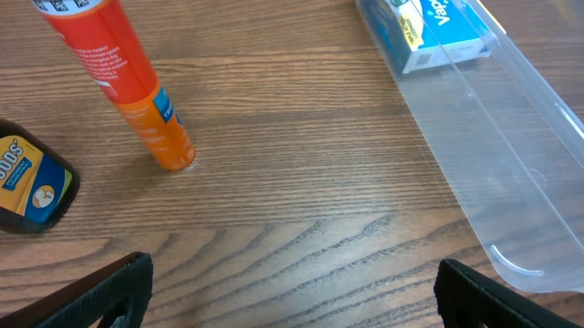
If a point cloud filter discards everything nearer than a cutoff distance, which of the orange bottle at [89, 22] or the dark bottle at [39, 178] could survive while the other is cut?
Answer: the dark bottle
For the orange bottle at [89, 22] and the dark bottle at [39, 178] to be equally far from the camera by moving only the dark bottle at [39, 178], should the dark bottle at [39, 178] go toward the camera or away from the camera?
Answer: toward the camera
